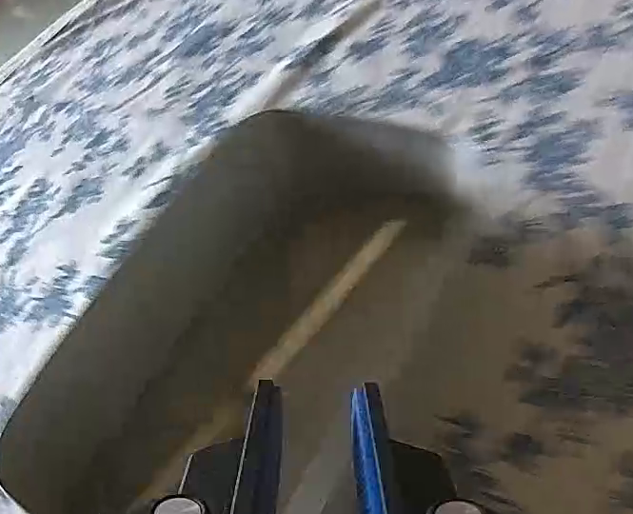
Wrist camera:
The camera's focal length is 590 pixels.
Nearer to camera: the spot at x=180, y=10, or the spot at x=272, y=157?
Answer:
The spot at x=272, y=157
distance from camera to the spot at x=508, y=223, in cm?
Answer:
27 cm
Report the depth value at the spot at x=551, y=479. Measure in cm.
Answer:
19 cm
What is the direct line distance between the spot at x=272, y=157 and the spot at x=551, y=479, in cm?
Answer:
20 cm
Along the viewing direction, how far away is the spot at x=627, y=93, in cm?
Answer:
31 cm
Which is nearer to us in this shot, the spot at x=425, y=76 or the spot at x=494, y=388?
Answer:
The spot at x=494, y=388
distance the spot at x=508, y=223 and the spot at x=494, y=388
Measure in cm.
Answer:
9 cm
